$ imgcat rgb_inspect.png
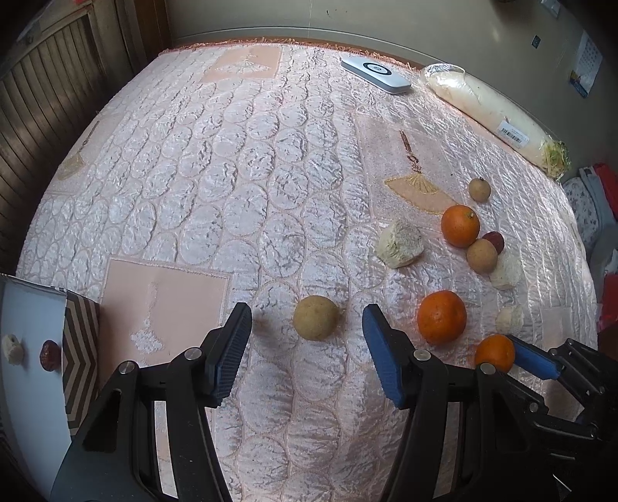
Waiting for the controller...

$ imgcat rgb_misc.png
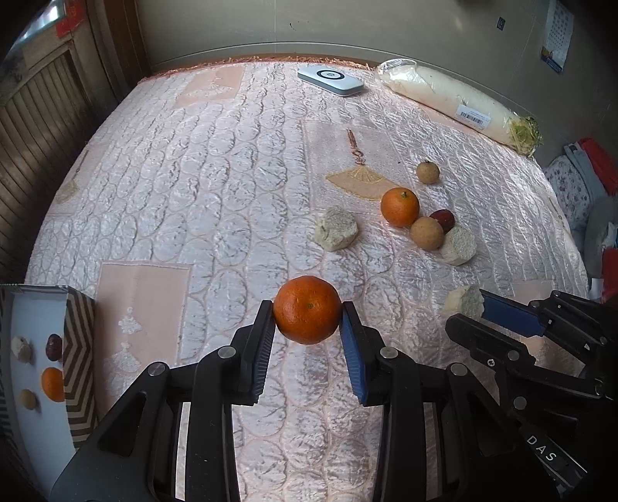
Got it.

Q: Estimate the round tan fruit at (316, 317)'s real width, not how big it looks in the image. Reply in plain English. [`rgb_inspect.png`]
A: In reality, the round tan fruit at (316, 317) is 0.024 m wide.
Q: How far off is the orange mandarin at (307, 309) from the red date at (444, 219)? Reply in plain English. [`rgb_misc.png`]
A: Between the red date at (444, 219) and the orange mandarin at (307, 309), the distance is 0.151 m.
